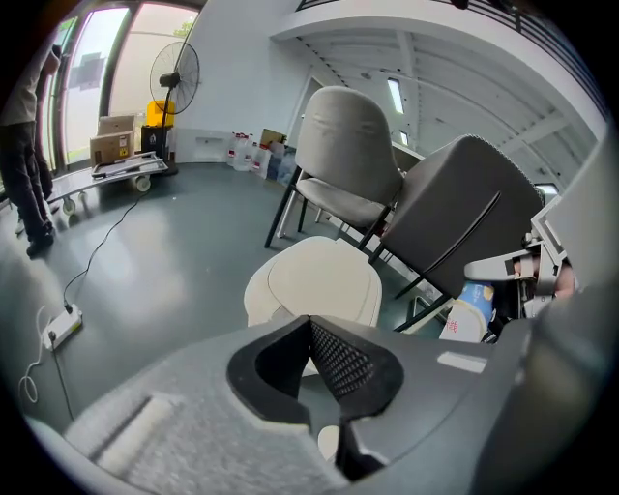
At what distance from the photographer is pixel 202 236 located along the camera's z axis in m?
0.752

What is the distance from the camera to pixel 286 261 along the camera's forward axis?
0.841 ft

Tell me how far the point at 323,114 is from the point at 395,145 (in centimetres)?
30.0

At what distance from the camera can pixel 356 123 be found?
0.969ft

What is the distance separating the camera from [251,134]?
1868mm

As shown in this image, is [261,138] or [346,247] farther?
[261,138]

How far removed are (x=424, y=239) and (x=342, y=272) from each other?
297 millimetres

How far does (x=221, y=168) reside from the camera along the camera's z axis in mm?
1833

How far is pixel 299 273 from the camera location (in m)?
0.245

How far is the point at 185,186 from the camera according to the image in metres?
1.122

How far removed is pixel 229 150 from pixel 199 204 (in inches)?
60.03

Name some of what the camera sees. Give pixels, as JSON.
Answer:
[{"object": "bottle", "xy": [471, 310]}]

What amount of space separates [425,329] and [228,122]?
345.0cm

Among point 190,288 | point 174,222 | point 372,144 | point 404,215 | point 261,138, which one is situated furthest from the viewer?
point 261,138

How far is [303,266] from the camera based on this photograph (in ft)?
0.857

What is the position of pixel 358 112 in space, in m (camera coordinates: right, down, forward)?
(0.123, -0.327, 0.276)

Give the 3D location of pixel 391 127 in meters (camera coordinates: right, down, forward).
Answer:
(2.951, -4.211, 3.947)

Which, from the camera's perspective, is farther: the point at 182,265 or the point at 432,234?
the point at 182,265
